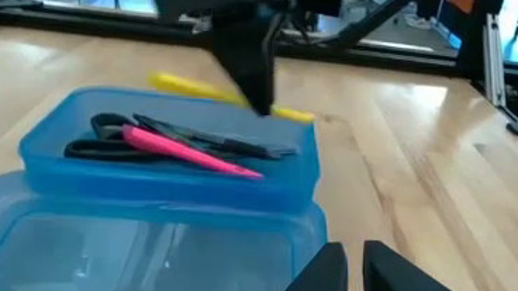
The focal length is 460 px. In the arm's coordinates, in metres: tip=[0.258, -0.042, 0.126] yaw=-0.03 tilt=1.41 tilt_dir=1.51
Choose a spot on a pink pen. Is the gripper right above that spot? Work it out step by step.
Pink pen: at (182, 151)
Where the gripper would land: below the image
Gap right in the image ≈ -0.095 m
Gap up in the image ≈ 0.245 m
Image right, in the arm's axes = (cos(yaw), sin(yaw)) = (cos(-0.03), sin(-0.03)) = (1.000, -0.030)
Image up, in the arm's axes = (-sin(yaw), cos(yaw)) = (0.030, 1.000)
Move = gap right × image right + gap up × image up = -0.095 × (1.000, -0.030) + 0.245 × (0.030, 1.000) = (-0.088, 0.248) m
Goal = tip + move = (0.258, -0.042) + (-0.088, 0.248) = (0.170, 0.206) m
Length of the move = √((-0.088)² + 0.248²) = 0.263 m
Lined up (within 0.02 m)? 0.263 ≥ 0.02, so no
